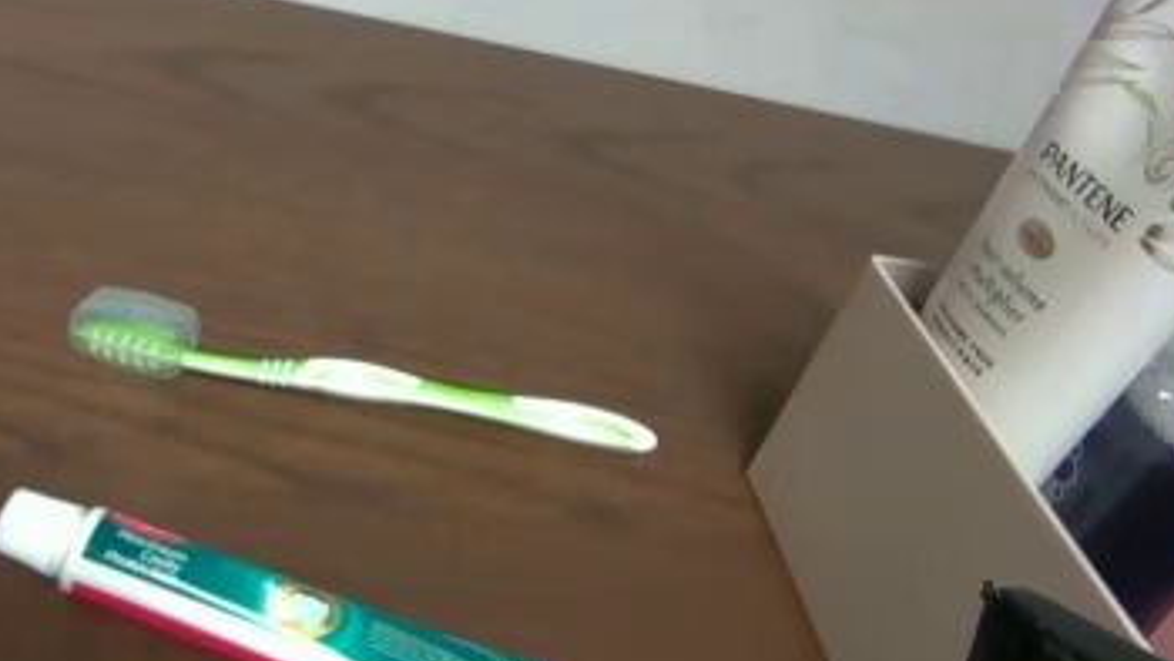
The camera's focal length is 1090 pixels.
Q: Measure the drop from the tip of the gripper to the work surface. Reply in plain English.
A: The tool tip's height over the work surface is 15.5 centimetres.
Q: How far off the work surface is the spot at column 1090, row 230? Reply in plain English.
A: Relative to the work surface, the height of the spot at column 1090, row 230 is 13.9 centimetres.
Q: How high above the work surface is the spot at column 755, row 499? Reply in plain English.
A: Relative to the work surface, the height of the spot at column 755, row 499 is 0.0 centimetres.
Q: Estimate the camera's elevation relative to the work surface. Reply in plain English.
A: The camera is 23.5 centimetres above the work surface.
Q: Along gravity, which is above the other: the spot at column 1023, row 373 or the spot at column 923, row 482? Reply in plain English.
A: The one that's higher is the spot at column 1023, row 373.
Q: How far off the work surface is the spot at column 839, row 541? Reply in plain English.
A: The spot at column 839, row 541 is 3.0 centimetres above the work surface.
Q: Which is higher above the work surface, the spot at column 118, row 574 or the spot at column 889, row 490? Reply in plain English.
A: Of the spot at column 118, row 574 and the spot at column 889, row 490, the spot at column 889, row 490 is higher.
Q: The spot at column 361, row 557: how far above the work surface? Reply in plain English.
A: The spot at column 361, row 557 is 0.0 centimetres above the work surface.
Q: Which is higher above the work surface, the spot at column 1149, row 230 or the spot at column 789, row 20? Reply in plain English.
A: The one that's higher is the spot at column 1149, row 230.
